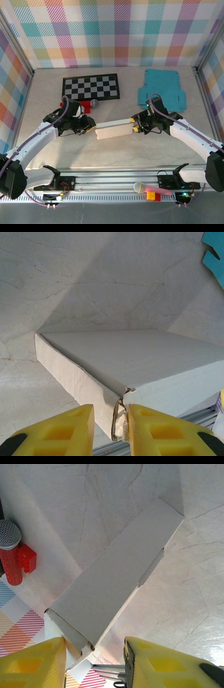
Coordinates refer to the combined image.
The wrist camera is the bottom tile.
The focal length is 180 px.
Operator: Is the gap between the fingertips and the red brick @ 28,557 smaller than 40 cm? Answer yes or no.
Robot: yes
Operator: Is the gap between the fingertips and the box @ 117,581 smaller than 2 cm? Answer yes or no.
Robot: no
